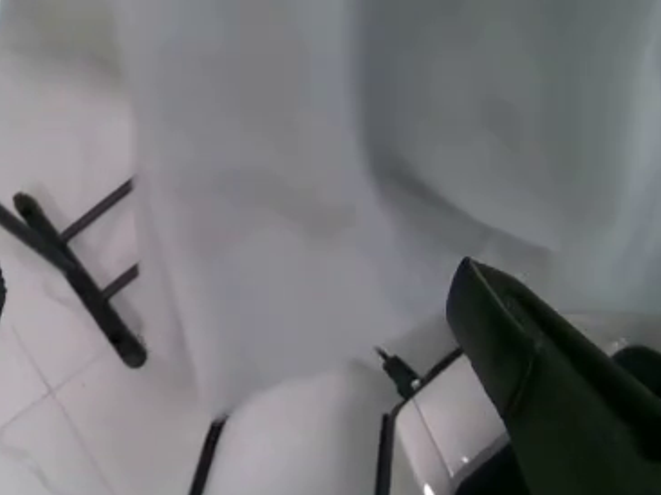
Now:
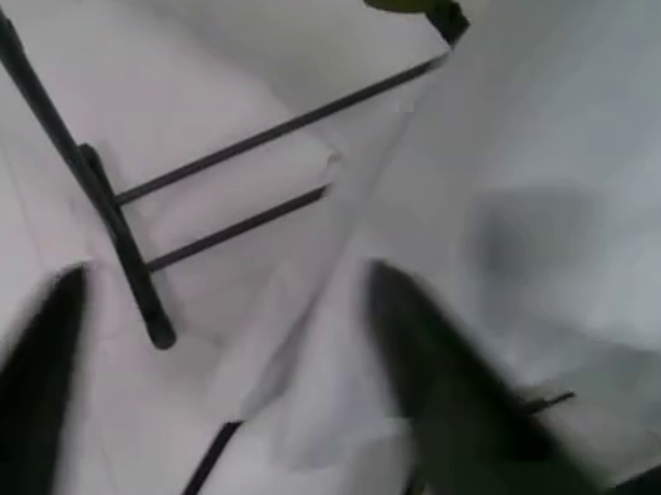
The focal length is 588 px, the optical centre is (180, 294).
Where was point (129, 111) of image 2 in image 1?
[54, 151]
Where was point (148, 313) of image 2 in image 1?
[114, 336]
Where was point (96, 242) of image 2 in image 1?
[52, 283]
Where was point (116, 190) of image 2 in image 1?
[59, 229]
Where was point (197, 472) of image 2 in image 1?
[196, 476]
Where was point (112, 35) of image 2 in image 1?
[23, 84]
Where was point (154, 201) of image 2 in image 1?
[97, 229]
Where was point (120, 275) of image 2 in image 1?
[80, 307]
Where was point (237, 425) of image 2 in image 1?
[223, 421]
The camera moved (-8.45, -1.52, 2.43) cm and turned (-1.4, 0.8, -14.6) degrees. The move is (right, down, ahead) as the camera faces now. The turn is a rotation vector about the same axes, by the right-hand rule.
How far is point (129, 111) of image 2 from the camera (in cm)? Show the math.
Match in image 1: (54, 151)
Lens distortion: small
With the camera's turn undone = (54, 151) rotated by (1.4, -0.8, 14.6) degrees = (87, 107)
Disparity in x = 87 - 129 = -42 px
Pixels from centre = 87 - 180 = -93 px
Depth = (focal length · move right - pixels from centre · move ahead) / disparity = (588 · (-8.45) - (-93) · 2.43) / (-42) = (-4968.6 - (-225.99)) / (-42) = -4742.61 / (-42) = 112.9 cm
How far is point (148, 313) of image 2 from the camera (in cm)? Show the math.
Match in image 1: (114, 336)
Lens distortion: small
With the camera's turn undone = (114, 336) rotated by (1.4, -0.8, 14.6) degrees = (99, 303)
Disparity in x = 99 - 148 = -49 px
Pixels from centre = 99 - 180 = -81 px
Depth = (focal length · move right - pixels from centre · move ahead) / disparity = (588 · (-8.45) - (-81) · 2.43) / (-49) = (-4968.6 - (-196.83)) / (-49) = -4771.77 / (-49) = 97.4 cm
